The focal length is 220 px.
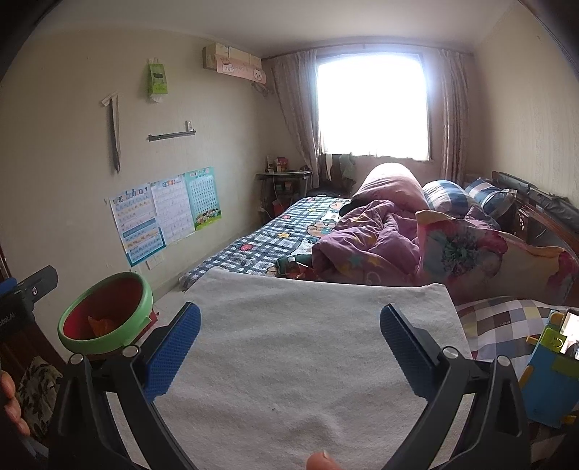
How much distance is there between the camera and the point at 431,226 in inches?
25.85

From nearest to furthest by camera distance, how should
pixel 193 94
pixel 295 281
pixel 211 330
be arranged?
1. pixel 211 330
2. pixel 295 281
3. pixel 193 94

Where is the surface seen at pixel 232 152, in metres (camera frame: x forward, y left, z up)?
(2.382, 0.665, 1.074)

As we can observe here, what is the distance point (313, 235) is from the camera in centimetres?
151.2

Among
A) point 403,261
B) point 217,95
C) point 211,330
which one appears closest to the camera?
point 211,330

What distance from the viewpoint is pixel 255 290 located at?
17.19 inches

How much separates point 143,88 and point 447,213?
8.526 feet

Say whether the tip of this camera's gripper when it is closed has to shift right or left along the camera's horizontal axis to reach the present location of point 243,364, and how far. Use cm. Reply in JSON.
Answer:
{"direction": "left", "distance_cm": 6.6}

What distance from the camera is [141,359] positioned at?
0.06 metres

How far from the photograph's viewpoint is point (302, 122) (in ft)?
8.56

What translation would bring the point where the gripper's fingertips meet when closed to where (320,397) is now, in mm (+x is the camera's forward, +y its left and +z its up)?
(94, -36, -150)

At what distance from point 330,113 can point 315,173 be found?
33.56 inches

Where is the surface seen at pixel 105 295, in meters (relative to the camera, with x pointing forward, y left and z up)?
(0.394, 0.451, -0.126)

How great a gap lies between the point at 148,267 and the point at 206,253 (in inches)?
28.48

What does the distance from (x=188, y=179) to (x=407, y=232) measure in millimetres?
1871

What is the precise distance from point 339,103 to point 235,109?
1.31 metres

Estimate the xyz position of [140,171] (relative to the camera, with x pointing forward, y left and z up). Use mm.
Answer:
(1412, 1183, 574)

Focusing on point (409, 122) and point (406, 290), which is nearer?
point (406, 290)

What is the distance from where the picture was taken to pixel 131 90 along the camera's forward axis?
3.607ft

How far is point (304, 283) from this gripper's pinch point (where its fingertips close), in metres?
0.32

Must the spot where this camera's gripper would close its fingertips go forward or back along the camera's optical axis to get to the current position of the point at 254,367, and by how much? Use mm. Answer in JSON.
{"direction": "forward", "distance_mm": 143}

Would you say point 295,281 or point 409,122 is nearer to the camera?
point 295,281

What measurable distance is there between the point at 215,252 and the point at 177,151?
1147 mm

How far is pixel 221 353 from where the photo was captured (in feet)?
0.97

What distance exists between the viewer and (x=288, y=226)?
5.488 ft

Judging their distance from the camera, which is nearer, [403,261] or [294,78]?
[403,261]

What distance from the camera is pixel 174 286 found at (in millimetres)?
1863
